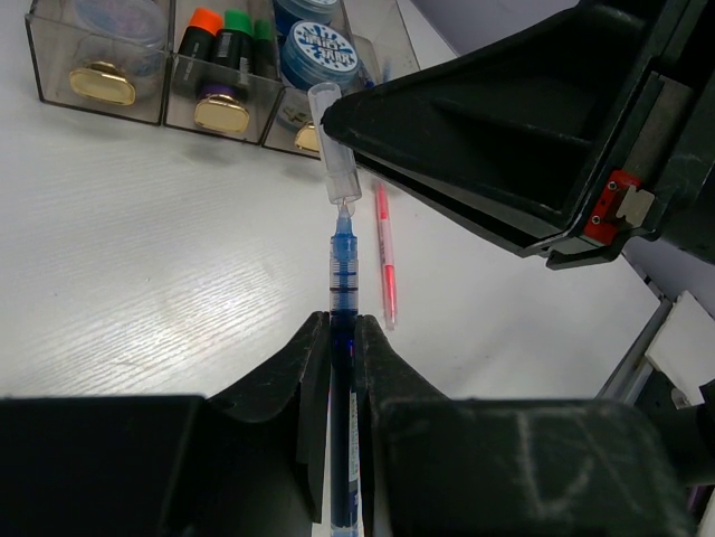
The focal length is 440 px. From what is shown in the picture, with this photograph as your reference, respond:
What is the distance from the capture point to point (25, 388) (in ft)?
0.731

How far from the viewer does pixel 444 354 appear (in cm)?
36.0

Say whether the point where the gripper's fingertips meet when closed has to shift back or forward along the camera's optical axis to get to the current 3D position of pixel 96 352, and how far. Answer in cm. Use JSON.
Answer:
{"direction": "forward", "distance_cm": 9.6}

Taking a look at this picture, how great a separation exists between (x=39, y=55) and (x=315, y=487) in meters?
0.327

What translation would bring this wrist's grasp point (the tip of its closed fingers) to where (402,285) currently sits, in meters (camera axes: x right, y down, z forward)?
(0.042, -0.007, 0.226)

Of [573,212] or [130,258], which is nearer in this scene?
[573,212]

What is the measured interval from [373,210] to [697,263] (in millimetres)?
478

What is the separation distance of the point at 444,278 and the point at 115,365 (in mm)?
271

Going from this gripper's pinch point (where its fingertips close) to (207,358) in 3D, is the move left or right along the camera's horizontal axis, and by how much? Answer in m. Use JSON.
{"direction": "left", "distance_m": 0.090}

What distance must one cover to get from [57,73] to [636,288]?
2.079ft

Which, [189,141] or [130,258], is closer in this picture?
[130,258]

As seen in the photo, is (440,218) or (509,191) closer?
(509,191)

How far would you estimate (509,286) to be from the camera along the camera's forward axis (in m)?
0.439

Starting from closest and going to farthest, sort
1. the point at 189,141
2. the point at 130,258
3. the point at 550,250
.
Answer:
the point at 550,250, the point at 130,258, the point at 189,141

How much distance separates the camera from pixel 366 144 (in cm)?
13.7

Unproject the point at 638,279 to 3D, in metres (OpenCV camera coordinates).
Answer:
(0.366, 0.005, 0.570)

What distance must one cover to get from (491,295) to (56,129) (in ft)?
1.238

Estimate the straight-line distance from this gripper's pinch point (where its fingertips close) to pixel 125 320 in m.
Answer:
0.176

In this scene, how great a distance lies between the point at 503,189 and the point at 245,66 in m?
0.349

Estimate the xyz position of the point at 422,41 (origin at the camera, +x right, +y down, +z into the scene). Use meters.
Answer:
(0.089, -0.334, 0.624)

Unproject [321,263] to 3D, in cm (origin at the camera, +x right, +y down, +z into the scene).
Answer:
(-3.1, -0.9, 34.7)

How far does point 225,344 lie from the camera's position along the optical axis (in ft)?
0.923

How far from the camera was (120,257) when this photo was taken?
27.7cm

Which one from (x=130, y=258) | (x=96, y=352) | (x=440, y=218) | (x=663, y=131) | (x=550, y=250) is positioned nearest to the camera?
(x=663, y=131)

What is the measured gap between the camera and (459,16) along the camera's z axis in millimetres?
688

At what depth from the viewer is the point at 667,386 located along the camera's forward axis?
0.470 meters

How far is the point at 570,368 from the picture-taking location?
42.2cm
